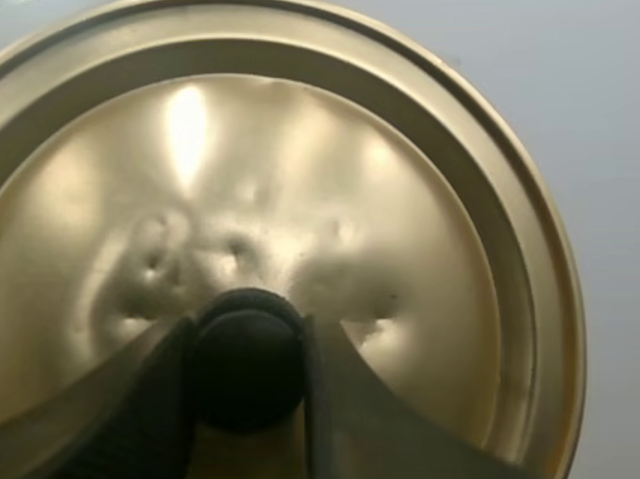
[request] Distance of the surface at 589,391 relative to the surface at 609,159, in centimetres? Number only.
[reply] 16.5
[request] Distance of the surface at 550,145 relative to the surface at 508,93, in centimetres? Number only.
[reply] 4.7
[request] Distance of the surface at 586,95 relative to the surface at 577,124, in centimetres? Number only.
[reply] 2.2
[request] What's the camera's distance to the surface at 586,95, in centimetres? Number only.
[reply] 40.2
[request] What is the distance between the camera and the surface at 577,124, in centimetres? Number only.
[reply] 40.3
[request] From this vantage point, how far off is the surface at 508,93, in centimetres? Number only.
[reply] 40.1
